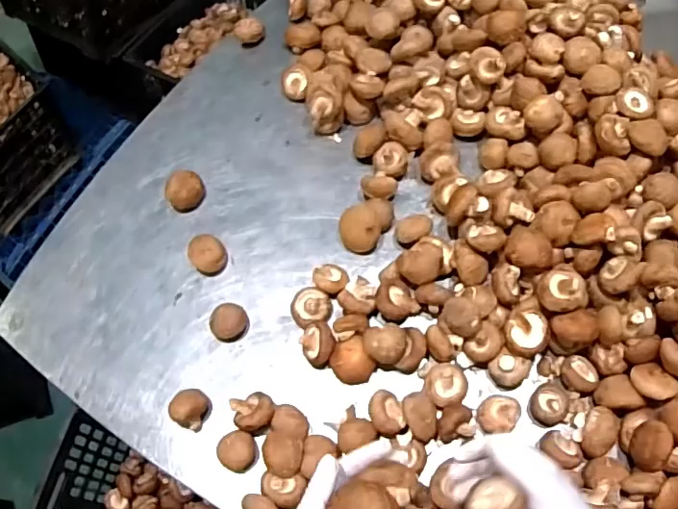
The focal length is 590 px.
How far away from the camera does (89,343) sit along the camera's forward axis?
646 mm

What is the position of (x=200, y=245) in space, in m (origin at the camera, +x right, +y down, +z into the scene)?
(-0.158, -0.011, 0.659)

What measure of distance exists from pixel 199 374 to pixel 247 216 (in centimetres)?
19.8

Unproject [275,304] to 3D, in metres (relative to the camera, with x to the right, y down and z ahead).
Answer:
(-0.071, 0.054, 0.651)

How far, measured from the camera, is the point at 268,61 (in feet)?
2.636

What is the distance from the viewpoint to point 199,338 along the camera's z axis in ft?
2.111

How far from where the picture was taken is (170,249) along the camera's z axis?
0.690 metres

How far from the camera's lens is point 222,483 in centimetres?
55.5

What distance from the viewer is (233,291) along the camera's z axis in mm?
662

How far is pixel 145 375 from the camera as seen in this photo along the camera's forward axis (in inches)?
24.71

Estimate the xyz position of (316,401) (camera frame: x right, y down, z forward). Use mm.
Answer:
(-27, 150, 603)

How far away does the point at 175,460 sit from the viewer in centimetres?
57.5

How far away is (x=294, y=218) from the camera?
0.704 m
